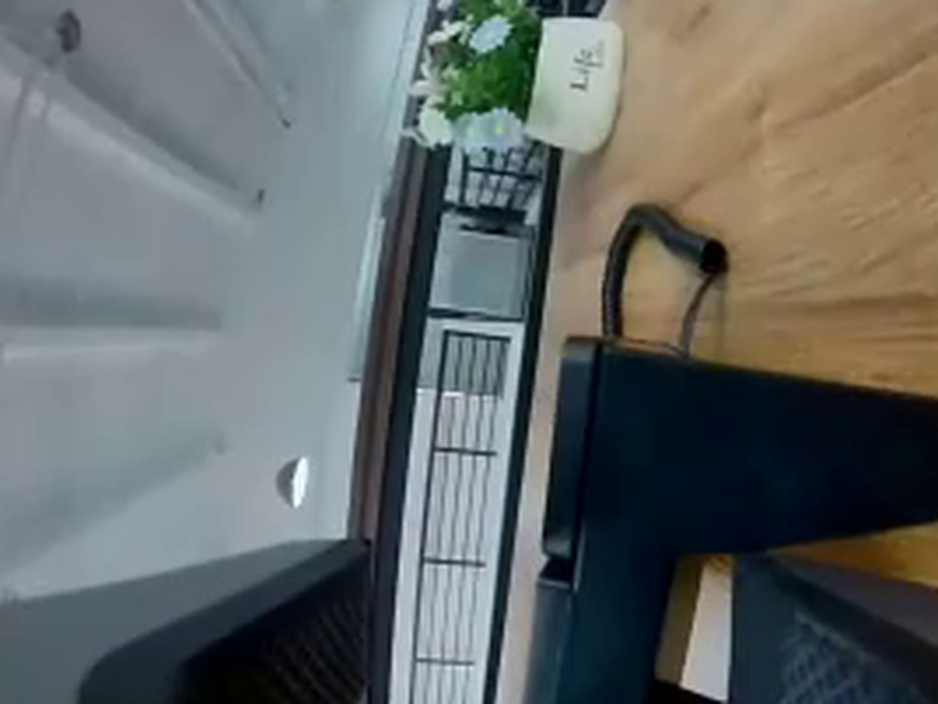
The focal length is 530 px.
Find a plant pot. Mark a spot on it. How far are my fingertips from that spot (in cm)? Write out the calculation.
Where the fingertips would meet: pixel (517, 546), depth ≈ 10.7 cm
Plant pot: pixel (575, 82), depth ≈ 43.9 cm
Forward = object depth − fingertip depth = 43.9 − 10.7 = 33.2 cm
Right of the fingertips ≈ 2.9 cm
Down from the fingertips ≈ -23.9 cm
Straight-line distance = √(forward² + right² + down²) = √(33.2² + 2.9² + (-23.9)²) = 41.0 cm
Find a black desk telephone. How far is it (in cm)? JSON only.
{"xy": [810, 460], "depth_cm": 9.2}
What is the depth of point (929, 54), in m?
0.128
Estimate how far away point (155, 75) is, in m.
2.876
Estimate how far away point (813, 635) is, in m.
0.065
